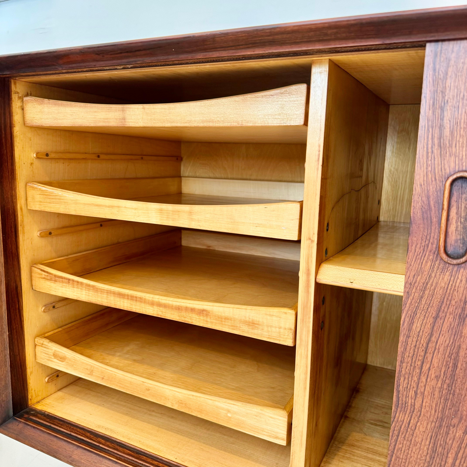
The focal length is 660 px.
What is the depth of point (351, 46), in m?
0.882
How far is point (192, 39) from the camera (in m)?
0.947
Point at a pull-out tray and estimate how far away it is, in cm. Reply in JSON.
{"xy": [187, 117], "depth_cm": 101.3}
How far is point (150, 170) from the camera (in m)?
1.477
